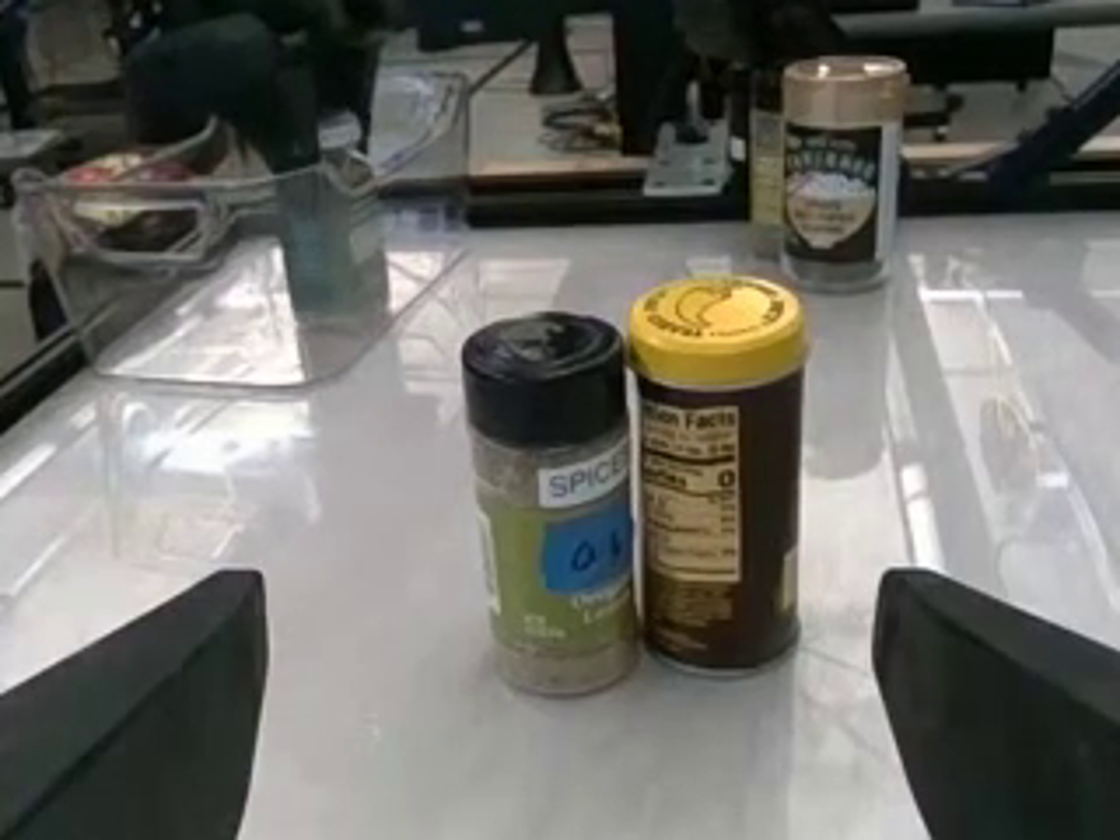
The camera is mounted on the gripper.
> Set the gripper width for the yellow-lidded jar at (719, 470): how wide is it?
The yellow-lidded jar at (719, 470) has a width of 0.044 meters.
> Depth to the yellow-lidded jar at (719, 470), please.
Relative to the camera, the yellow-lidded jar at (719, 470) sits at a depth of 0.307 meters.
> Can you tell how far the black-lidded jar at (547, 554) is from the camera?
Seen from the camera, the black-lidded jar at (547, 554) lies at a depth of 0.314 meters.
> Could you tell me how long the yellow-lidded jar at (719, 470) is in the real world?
Tip to tip, the yellow-lidded jar at (719, 470) measures about 0.115 meters.
